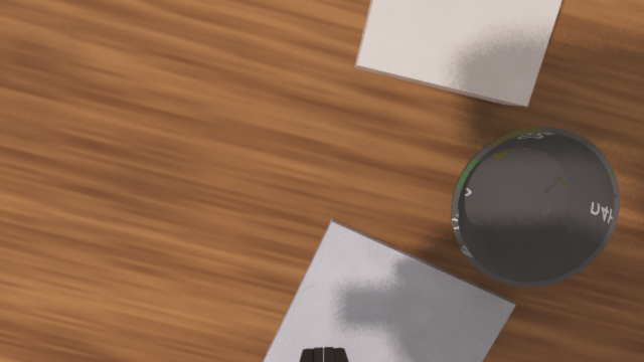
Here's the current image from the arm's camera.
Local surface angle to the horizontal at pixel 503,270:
72°
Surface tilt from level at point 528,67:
0°
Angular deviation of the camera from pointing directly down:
11°
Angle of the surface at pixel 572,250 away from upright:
22°
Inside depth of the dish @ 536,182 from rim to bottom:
1.7 cm
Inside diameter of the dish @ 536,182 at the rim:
5.4 cm
